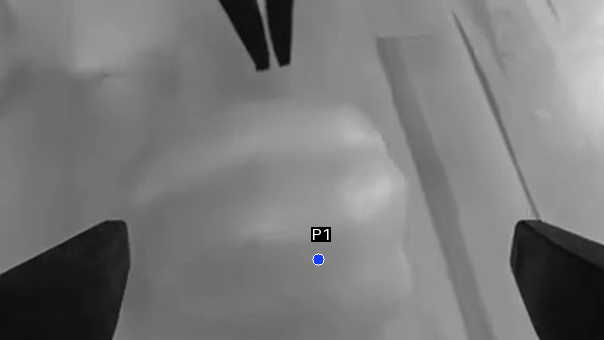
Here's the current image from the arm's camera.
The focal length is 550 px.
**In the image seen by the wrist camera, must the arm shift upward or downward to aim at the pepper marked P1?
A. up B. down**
B

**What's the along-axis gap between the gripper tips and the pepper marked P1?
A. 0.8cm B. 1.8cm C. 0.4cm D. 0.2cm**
B

